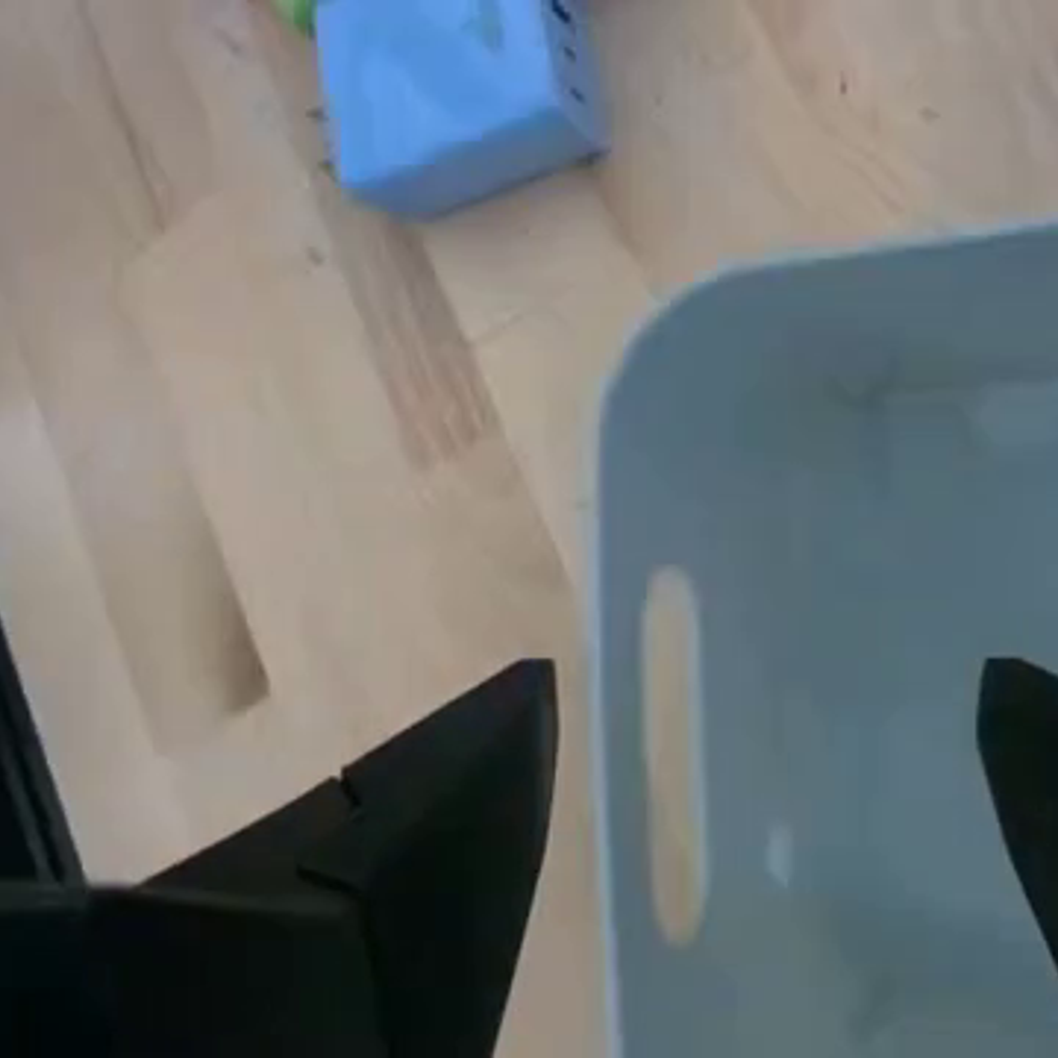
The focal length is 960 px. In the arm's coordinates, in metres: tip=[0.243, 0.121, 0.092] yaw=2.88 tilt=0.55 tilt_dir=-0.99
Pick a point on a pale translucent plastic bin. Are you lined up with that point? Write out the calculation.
Pale translucent plastic bin: at (953, 439)
Spot straight below the gripper: (926, 619)
Gap right in the picture ≈ 0.005 m
Gap up in the picture ≈ 0.038 m
Picture right, in the arm's axes = (cos(yaw), sin(yaw)) = (cos(2.88), sin(2.88)) = (-0.966, 0.259)
Picture up, in the arm's axes = (-sin(yaw), cos(yaw)) = (-0.259, -0.966)
Move = gap right × picture right + gap up × picture up = 0.005 × (-0.966, 0.259) + 0.038 × (-0.259, -0.966) = (-0.015, -0.035) m
Target = tip + move = (0.243, 0.121) + (-0.015, -0.035) = (0.228, 0.086) m
Distance to move = √((-0.015)² + (-0.035)²) = 0.038 m
Lined up (within 0.02 m)? 0.038 ≥ 0.02, so no
